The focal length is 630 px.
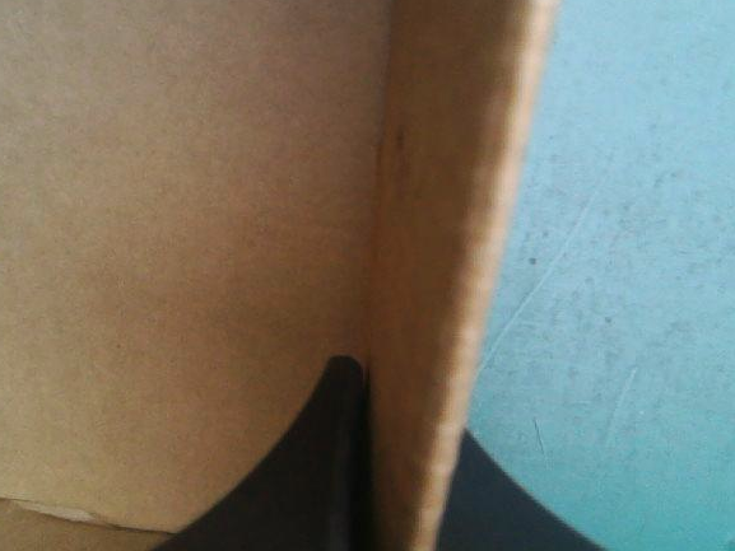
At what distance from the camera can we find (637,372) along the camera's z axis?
20.3 cm

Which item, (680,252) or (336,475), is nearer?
(336,475)

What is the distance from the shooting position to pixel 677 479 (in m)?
0.207

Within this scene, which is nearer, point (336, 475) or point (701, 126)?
point (336, 475)

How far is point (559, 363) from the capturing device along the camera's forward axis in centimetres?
20.1

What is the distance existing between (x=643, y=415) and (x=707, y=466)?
0.027 m

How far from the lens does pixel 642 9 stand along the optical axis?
7.55 inches

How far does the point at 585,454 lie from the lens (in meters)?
0.205

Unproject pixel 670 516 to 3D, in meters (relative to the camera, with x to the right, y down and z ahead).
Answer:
(0.097, 0.077, 0.208)

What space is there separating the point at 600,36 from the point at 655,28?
0.057 feet

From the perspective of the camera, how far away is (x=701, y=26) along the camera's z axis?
7.59 inches

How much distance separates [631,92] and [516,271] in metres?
0.066

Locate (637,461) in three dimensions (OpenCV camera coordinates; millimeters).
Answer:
(86, 59, 206)

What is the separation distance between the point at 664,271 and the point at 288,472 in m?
0.160

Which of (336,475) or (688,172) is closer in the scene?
(336,475)

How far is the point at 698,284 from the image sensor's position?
0.201m

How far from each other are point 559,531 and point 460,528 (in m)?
0.011

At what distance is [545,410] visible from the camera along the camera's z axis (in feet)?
0.665

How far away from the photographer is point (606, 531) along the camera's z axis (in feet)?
0.682

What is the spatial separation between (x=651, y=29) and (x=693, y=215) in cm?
5.9

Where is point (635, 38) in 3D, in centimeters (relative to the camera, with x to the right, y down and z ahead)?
(8.3, -7.4, 19.3)
